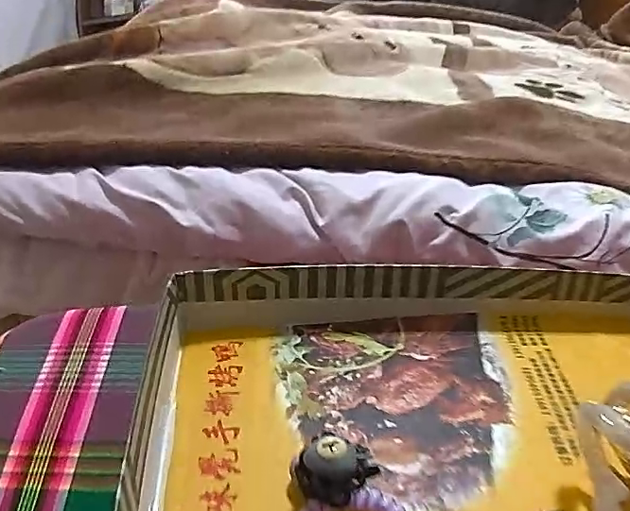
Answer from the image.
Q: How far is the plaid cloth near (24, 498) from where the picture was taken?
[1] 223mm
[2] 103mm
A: 1
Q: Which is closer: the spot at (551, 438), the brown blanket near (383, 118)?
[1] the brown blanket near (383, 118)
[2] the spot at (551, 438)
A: 2
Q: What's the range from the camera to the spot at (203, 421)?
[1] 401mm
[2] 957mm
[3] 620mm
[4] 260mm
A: 4
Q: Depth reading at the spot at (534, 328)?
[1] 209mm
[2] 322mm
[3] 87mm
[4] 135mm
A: 2
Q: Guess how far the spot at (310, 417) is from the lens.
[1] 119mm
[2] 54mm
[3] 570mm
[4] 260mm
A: 4
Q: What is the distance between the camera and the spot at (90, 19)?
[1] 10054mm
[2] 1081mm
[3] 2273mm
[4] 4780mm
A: 3
